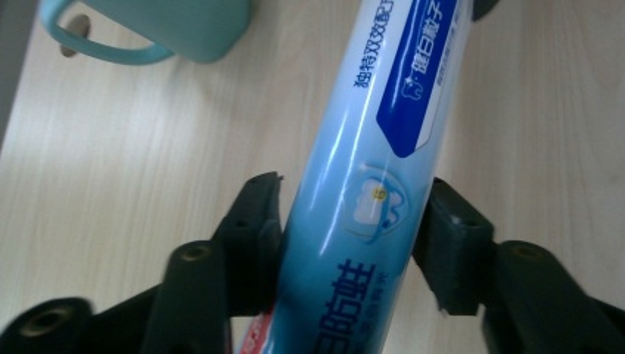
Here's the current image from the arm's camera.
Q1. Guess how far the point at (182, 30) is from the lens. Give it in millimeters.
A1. Estimated at 216 mm.

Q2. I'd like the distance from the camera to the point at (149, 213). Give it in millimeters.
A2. Roughly 255 mm.

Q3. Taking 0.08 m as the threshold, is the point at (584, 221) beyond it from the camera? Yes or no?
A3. Yes

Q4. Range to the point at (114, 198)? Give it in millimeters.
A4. 274 mm.

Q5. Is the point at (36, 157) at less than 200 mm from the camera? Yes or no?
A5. No

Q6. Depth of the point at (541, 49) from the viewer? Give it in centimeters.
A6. Depth: 16.6 cm.

